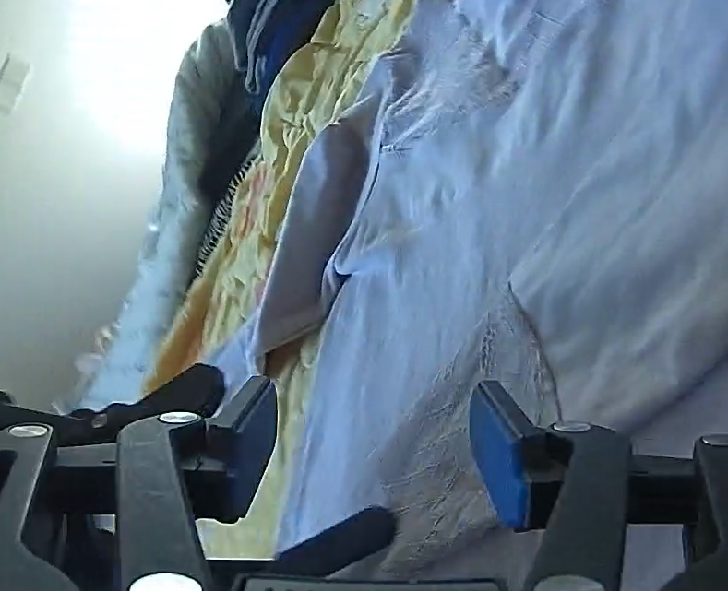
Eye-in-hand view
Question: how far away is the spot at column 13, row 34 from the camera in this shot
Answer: roughly 1.950 metres

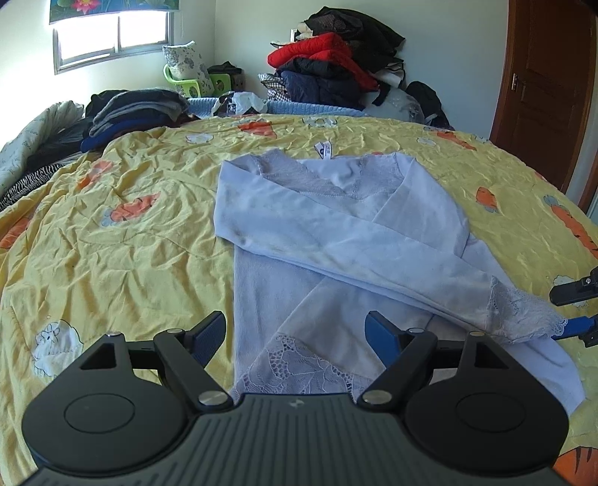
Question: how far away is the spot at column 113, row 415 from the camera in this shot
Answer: roughly 0.045 metres

